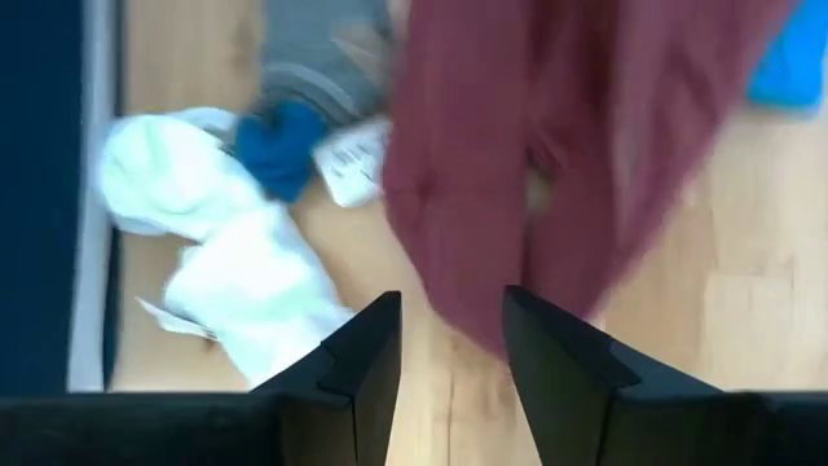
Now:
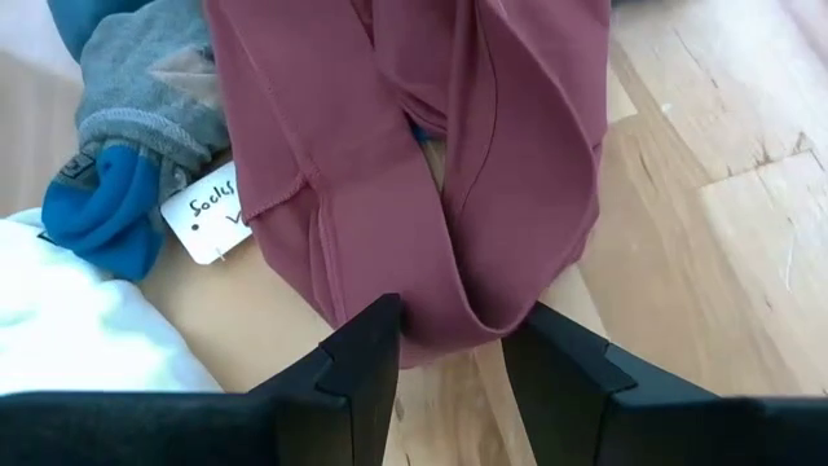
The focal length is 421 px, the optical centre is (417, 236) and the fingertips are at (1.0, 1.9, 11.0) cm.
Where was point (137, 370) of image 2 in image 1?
[284, 281]
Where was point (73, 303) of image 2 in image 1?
[247, 215]
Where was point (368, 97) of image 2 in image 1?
[507, 135]
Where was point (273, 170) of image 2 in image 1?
[414, 162]
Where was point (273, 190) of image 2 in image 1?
[409, 176]
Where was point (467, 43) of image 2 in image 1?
[602, 138]
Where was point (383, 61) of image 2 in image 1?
[533, 111]
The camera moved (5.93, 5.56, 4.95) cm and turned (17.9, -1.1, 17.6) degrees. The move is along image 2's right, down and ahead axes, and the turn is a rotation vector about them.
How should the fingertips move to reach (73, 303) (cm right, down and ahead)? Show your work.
In image 1: (247, 215)
Lens distortion: small
With the camera's turn undone = (247, 215) rotated by (-17.9, 1.1, -17.6) degrees = (270, 402)
Disparity in x = 270 − 73 = 197 px
Pixels from centre = 270 − 417 = -147 px
Depth = (focal length × move right − pixels from centre × move ahead) ÷ disparity = (421 × 5.93 − (-147) × 4.95) ÷ 197 = (2496.53 − (-727.65)) ÷ 197 = 3224.18 ÷ 197 = 16.4 cm
Right of the camera ≈ -13.6 cm
Down from the camera ≈ 2.6 cm
From the fingertips = (right, down, depth) − fingertips = (-13.6, 2.6, 16.4) − (1.0, 1.9, 11.0) = (-14.6, 0.7, 5.4) cm
Between the fingers? no
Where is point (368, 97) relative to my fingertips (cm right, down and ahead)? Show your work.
In image 1: (507, 135)
Lens distortion: small
With the camera's turn undone = (507, 135) rotated by (-17.9, 1.1, -17.6) degrees = (498, 243)
Disparity in y = 243 − 97 = 146 px
Pixels from centre = 243 − 236 = 7 px
Depth = (focal length × move down − pixels from centre × move ahead) ÷ disparity = (421 × 5.56 − 7 × 4.95) ÷ 146 = (2340.76 − 34.65) ÷ 146 = 2306.11 ÷ 146 = 15.8 cm
Right of the camera = (x − centre x) × depth ÷ focal length = (368 − 417) × 15.8 ÷ 421 = -1.8 cm
Down from the camera = (y − centre y) × depth ÷ focal length = (97 − 236) × 15.8 ÷ 421 = -5.2 cm
From the fingertips = (right, down, depth) − fingertips = (-1.8, -5.2, 15.8) − (1.0, 1.9, 11.0) = (-2.8, -7.1, 4.8) cm
Between the fingers? no
